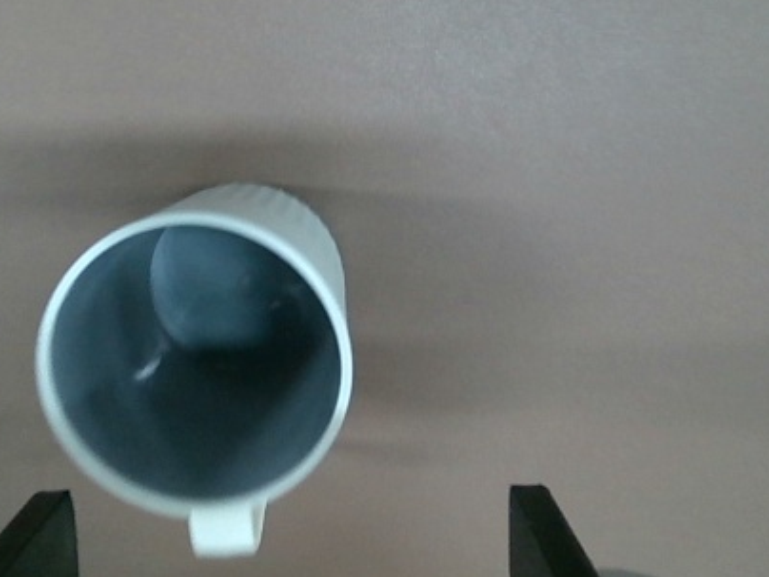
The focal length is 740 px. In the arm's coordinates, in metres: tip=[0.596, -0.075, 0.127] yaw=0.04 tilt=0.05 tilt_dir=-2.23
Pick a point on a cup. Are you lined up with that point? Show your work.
Cup: pixel (197, 366)
Going straight down, the gripper lands at: (308, 415)
Offset right in the picture ≈ -0.048 m
Offset up in the picture ≈ -0.011 m (measured in the arm's xy plane; from this camera angle, the point appears above the landing spot)
Picture right, in the arm's axes = (cos(yaw), sin(yaw)) = (cos(0.04), sin(0.04)) = (0.999, 0.040)
Picture up, in the arm's axes = (-sin(yaw), cos(yaw)) = (-0.040, 0.999)
Move = offset right * picture right + offset up * picture up = -0.048 * (0.999, 0.040) + (-0.011) * (-0.040, 0.999) = (-0.048, -0.013) m
Goal = tip + move = (0.596, -0.075) + (-0.048, -0.013) = (0.548, -0.088) m
Length of the move = sqrt((-0.048)^2 + (-0.013)^2) = 0.050 m
Lined up (within 0.02 m)? 0.050 >= 0.02, so no
